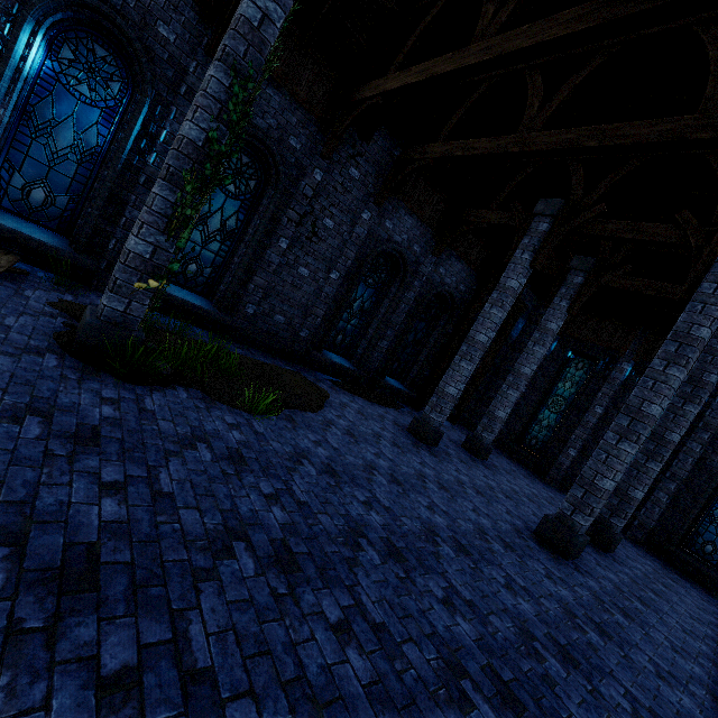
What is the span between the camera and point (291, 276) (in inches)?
392

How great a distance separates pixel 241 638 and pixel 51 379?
3.35m

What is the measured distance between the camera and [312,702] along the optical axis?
6.98 ft

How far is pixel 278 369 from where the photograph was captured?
27.6 ft

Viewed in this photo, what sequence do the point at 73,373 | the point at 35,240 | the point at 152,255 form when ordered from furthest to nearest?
the point at 35,240 → the point at 152,255 → the point at 73,373

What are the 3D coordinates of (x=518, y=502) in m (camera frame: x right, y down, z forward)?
(4.09, 3.66, 9.18)

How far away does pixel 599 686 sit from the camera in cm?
370

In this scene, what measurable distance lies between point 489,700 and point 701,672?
5.05 m

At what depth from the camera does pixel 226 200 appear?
8742 millimetres

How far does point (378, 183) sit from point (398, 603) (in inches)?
397

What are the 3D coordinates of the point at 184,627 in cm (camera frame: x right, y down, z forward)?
(-105, 161, 216)

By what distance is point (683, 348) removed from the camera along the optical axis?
6.62m

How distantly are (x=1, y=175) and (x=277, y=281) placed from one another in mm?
5545

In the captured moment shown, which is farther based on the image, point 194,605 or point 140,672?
point 194,605

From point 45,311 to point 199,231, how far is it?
417cm

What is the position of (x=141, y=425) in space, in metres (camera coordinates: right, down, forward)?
(-2.35, 0.72, 3.88)

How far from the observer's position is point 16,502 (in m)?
2.36

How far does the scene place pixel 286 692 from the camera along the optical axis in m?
2.11

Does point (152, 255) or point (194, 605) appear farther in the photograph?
point (152, 255)

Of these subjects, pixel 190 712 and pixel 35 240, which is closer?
pixel 190 712

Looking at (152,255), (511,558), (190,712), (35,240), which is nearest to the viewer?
(190,712)

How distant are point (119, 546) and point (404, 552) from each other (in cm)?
294

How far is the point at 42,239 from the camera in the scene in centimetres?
670
